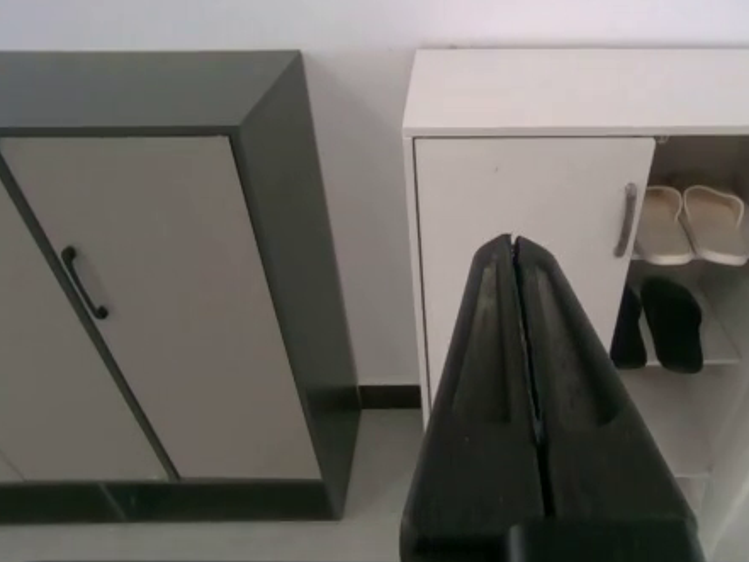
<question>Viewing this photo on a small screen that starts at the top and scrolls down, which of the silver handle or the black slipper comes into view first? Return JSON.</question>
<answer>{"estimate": "the silver handle"}</answer>
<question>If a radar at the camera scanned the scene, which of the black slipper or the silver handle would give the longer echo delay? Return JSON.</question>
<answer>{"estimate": "the black slipper"}</answer>
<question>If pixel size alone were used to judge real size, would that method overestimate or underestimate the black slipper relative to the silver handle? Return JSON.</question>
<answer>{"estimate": "underestimate"}</answer>
